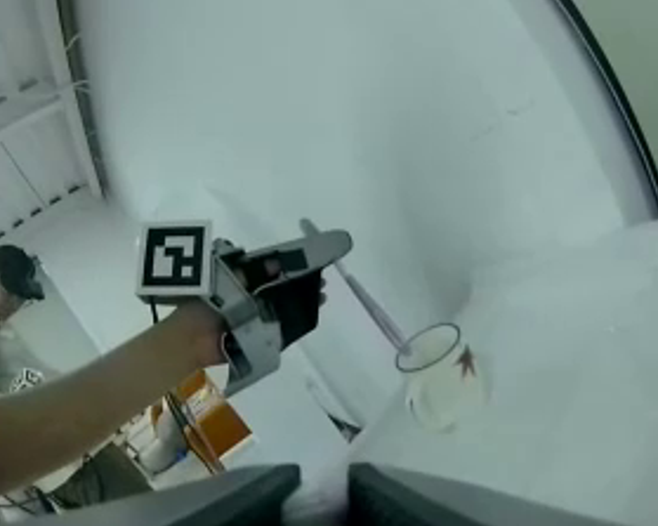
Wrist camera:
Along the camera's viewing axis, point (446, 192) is 56 centimeters out.
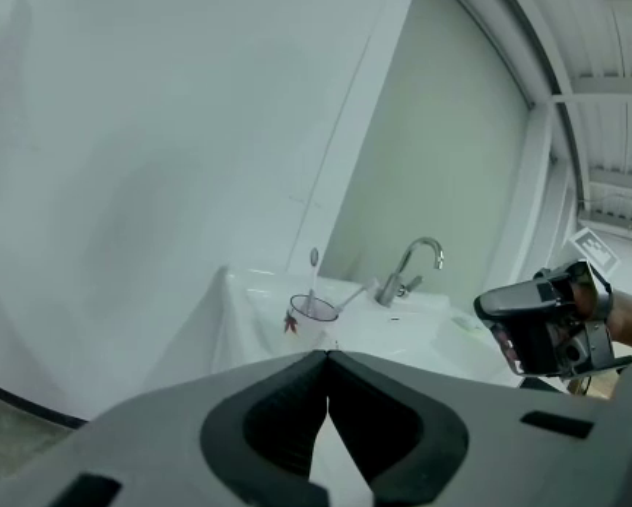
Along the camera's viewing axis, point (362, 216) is 81 centimeters out.
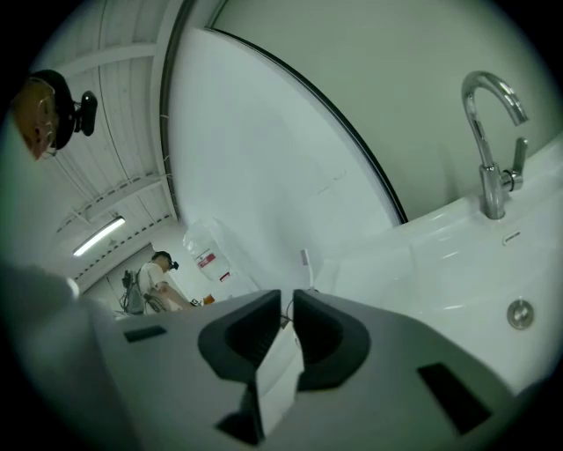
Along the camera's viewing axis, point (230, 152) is 56 centimeters out.
